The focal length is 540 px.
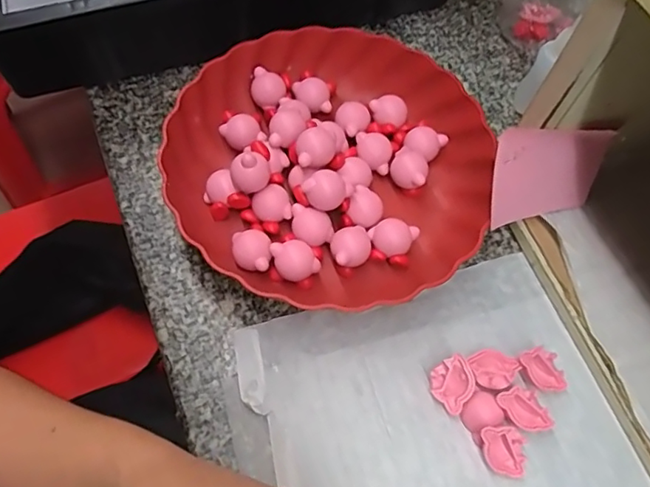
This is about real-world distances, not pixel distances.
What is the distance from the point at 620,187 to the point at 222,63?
1.091ft

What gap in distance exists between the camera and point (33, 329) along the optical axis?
61.9 centimetres

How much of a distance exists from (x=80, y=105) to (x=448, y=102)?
1.308 meters

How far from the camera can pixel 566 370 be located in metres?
0.383

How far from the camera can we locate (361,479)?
1.121 ft

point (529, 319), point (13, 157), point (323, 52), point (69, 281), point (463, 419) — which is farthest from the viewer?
point (13, 157)

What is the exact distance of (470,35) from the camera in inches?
20.92

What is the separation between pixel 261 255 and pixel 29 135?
50.46 inches

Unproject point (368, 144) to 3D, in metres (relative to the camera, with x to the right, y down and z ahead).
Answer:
(0.035, -0.078, 0.432)

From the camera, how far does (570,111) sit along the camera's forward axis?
1.139ft

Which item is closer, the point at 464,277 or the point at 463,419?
the point at 463,419

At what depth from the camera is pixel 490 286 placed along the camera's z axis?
0.411 metres

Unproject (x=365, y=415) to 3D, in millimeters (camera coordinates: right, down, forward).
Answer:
(27, 114, 359)

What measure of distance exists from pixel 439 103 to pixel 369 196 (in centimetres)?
11.0

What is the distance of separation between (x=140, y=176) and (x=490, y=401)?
0.313m

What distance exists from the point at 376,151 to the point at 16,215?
0.536 m

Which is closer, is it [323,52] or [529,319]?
[529,319]

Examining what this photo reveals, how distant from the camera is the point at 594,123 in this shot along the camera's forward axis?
367 mm

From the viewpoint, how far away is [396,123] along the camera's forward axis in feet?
1.484

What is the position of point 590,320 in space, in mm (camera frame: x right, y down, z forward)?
(185, 54, 383)

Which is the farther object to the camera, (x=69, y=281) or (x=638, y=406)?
(x=69, y=281)

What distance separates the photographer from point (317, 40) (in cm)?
45.7

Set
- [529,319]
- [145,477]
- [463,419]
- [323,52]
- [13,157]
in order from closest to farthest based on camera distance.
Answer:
1. [145,477]
2. [463,419]
3. [529,319]
4. [323,52]
5. [13,157]
